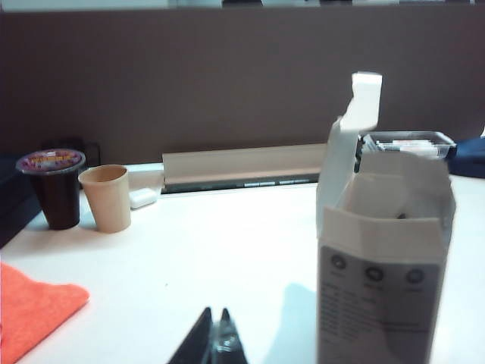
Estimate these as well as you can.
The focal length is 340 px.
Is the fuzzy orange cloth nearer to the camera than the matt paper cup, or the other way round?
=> the fuzzy orange cloth
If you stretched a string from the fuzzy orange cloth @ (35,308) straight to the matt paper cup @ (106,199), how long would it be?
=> About 18.8 cm apart.
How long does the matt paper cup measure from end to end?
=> It's 11.4 cm long.
